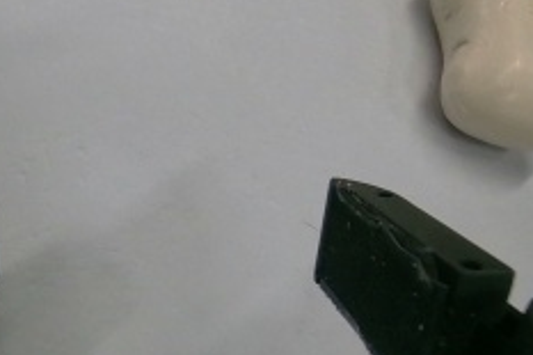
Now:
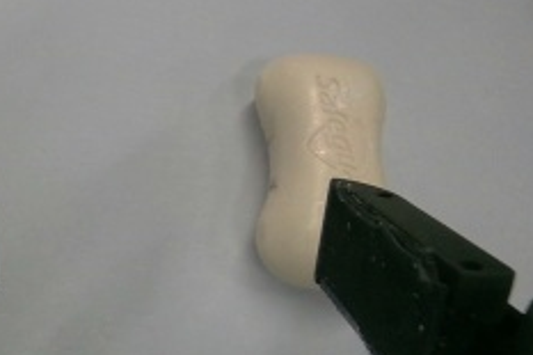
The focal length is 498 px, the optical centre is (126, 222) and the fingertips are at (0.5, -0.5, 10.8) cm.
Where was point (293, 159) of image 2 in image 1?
[488, 18]
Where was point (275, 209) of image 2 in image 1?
[471, 58]
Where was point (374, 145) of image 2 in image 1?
out of view
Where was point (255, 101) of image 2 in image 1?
out of view
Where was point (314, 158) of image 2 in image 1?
[509, 18]
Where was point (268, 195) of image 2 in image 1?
[455, 53]
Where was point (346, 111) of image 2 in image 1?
out of view
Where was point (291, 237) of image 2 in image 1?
[492, 76]
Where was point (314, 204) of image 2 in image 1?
[514, 53]
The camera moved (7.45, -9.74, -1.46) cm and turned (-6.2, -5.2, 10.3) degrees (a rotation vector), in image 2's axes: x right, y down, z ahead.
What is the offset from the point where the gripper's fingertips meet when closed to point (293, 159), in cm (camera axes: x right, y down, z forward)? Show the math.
Same point in image 1: (488, 18)
Lens distortion: small
Corrected for the turn = (488, 18) rotated by (6.2, 5.2, -10.3) degrees = (533, -143)
Shift in y = -143 - 159 = -302 px
Pixels from centre = -143 - 222 = -365 px
Depth = (focal length · move down - pixels from centre · move ahead) / shift = (498 · (-9.74) - (-365) · (-1.46)) / (-302) = (-4850.52 - 532.9) / (-302) = -5383.42 / (-302) = 17.8 cm
Right of the camera = (x - centre x) · depth / focal length = (293 - 126) · 17.8 / 498 = 6.0 cm
Down from the camera = (y - centre y) · depth / focal length = (159 - 222) · 17.8 / 498 = -2.3 cm
From the fingertips = (right, down, depth) - fingertips = (6.0, -2.3, 17.8) - (0.5, -0.5, 10.8) = (5.5, -1.8, 7.0) cm
Between the fingers? no
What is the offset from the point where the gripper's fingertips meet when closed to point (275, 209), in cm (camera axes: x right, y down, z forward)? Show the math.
Same point in image 1: (471, 58)
Lens distortion: small
Corrected for the turn = (471, 58) rotated by (6.2, 5.2, -10.3) degrees = (518, -91)
Shift in y = -91 - 209 = -300 px
Pixels from centre = -91 - 222 = -313 px
Depth = (focal length · move down - pixels from centre · move ahead) / shift = (498 · (-9.74) - (-313) · (-1.46)) / (-300) = (-4850.52 - 456.98) / (-300) = -5307.5 / (-300) = 17.7 cm
Right of the camera = (x - centre x) · depth / focal length = (275 - 126) · 17.7 / 498 = 5.3 cm
Down from the camera = (y - centre y) · depth / focal length = (209 - 222) · 17.7 / 498 = -0.5 cm
From the fingertips = (right, down, depth) - fingertips = (5.3, -0.5, 17.7) - (0.5, -0.5, 10.8) = (4.8, 0.0, 6.9) cm
Between the fingers? no
